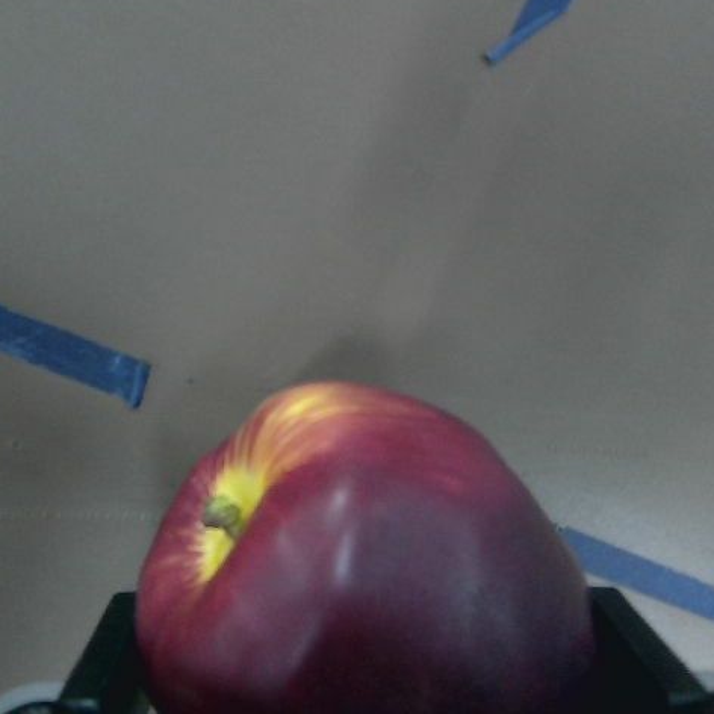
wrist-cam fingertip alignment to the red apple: Left by 0.5cm, up by 2.9cm.
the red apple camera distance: 11.3cm.
